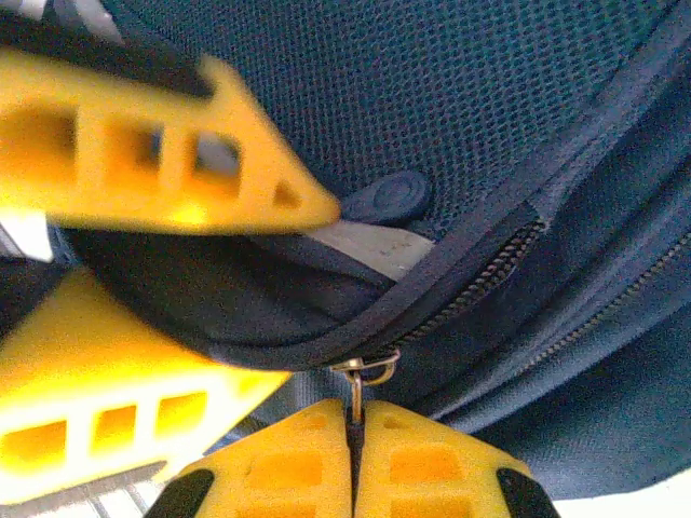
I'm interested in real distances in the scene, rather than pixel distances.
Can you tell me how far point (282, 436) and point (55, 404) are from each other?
0.035 meters

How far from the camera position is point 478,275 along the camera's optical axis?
0.073 meters

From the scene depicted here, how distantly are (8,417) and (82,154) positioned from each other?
1.54 inches

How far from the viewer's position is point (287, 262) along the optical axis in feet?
0.283

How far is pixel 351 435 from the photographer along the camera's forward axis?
0.075 m

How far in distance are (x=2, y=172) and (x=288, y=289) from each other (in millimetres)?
48

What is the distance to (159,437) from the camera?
0.081 metres

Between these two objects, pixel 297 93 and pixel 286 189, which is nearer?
pixel 286 189

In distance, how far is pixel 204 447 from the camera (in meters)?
0.089

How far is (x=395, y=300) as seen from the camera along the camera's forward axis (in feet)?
0.242

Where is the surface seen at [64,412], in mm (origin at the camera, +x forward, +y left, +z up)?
(66, 44, -23)

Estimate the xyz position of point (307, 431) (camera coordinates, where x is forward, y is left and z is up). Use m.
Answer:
(0.076, 0.007, -0.030)

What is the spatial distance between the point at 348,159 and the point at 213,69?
3.9cm

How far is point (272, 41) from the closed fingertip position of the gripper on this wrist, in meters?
0.096

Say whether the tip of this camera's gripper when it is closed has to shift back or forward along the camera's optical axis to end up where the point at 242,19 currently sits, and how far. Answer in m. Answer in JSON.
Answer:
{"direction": "forward", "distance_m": 0.022}

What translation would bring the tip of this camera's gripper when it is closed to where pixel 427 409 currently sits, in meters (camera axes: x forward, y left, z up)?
(0.008, -0.019, 0.000)

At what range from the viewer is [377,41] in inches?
3.68

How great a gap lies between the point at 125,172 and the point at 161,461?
5.8 centimetres

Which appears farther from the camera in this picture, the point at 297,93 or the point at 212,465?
the point at 297,93

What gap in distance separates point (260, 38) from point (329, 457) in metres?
0.102

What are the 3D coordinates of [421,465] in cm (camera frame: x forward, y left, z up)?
(7.0, -1.3, -3.4)

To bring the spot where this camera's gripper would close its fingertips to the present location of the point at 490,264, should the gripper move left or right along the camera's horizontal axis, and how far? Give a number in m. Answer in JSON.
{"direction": "right", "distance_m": 0.024}

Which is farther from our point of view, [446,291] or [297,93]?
[297,93]

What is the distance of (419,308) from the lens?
0.074m

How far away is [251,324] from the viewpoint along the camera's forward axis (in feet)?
0.262
